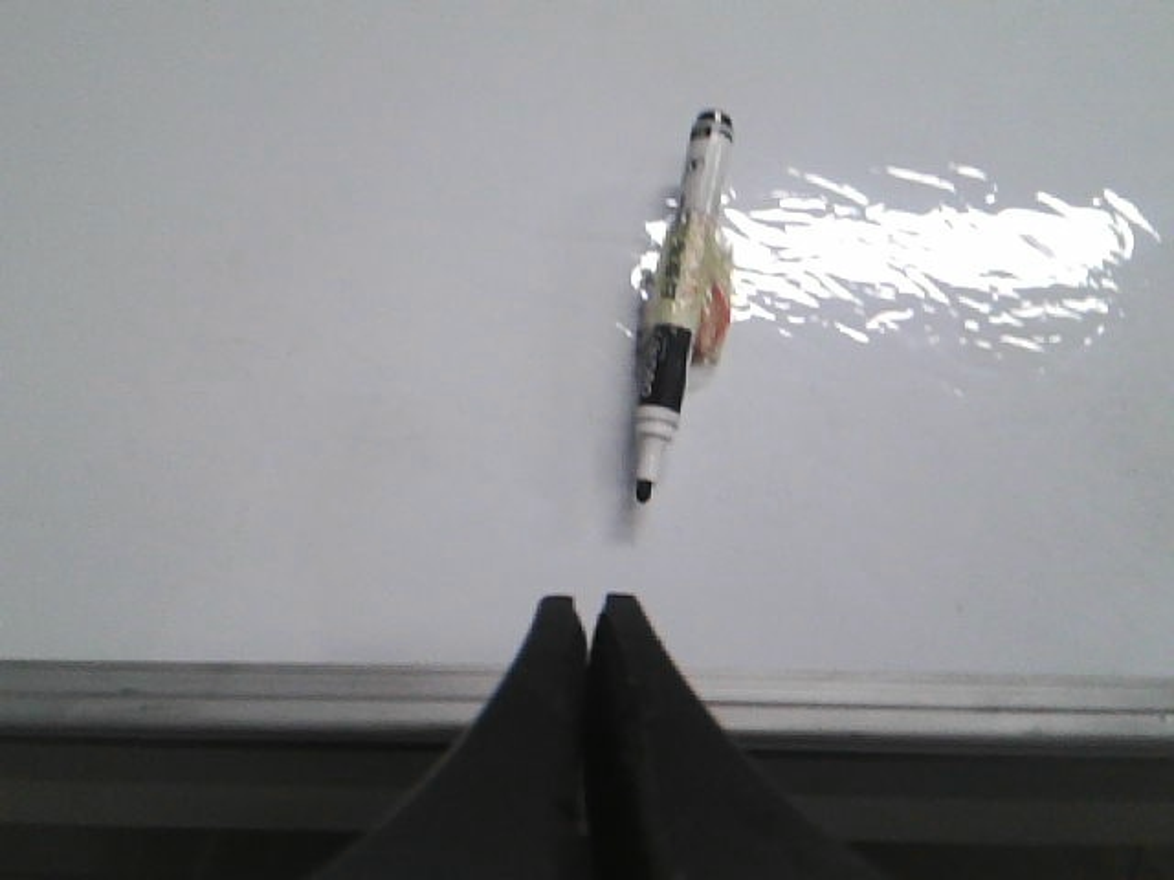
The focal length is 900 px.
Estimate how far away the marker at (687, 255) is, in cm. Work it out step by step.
Real size ≈ 12.9 cm
Edge pixels: (636, 468), (723, 111)
Size in the image = √((723 − 636)² + (468 − 111)²) = 367 px
Depth = focal length × real size ÷ size in the image = 900 × 12.9 ÷ 367 = 31.6 cm
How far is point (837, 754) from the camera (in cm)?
28.2
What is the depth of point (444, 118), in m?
0.347
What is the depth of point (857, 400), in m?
0.314
